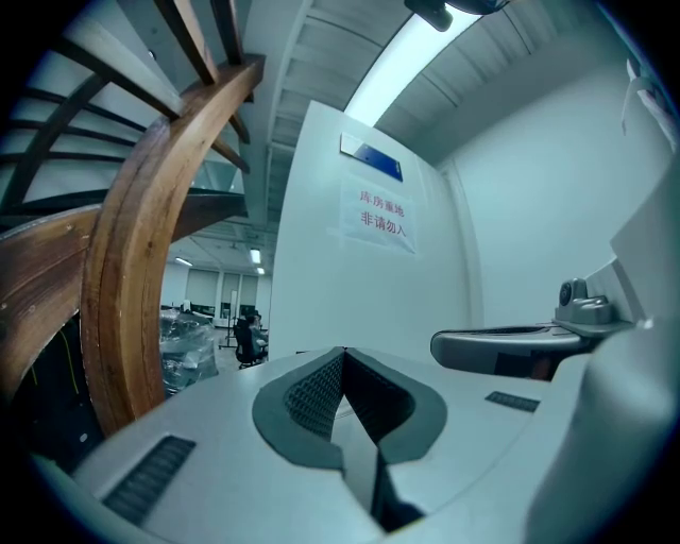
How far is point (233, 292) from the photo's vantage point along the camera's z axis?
10.191 ft

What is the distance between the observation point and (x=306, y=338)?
1.055 feet

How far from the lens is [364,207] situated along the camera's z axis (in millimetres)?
453

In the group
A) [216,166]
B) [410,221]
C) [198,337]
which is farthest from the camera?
[216,166]

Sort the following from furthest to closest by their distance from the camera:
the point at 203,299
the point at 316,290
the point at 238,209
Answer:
the point at 203,299, the point at 238,209, the point at 316,290

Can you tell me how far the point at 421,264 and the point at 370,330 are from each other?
30.3cm

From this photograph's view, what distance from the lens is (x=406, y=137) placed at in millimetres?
1047

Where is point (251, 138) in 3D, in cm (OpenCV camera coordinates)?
(-64.9, -93.9, 86.2)

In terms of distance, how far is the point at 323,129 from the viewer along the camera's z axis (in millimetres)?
438

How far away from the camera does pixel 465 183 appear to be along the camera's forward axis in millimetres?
707

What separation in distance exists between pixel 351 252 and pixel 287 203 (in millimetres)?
196

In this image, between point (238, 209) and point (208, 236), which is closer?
point (238, 209)

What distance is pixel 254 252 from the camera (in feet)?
9.42

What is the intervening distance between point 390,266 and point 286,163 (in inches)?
62.29

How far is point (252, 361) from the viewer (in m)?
2.50

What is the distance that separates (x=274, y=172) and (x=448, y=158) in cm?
160.5

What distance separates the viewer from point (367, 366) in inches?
3.04

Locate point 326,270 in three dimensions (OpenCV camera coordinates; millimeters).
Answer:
(-36, 1, 369)

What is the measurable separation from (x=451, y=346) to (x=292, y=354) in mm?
301

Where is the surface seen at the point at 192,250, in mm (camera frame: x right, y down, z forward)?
(-3057, -408, 2573)

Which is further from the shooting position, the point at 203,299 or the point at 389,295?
the point at 203,299

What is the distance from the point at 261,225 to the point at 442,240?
2411 millimetres

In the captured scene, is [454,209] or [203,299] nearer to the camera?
[454,209]
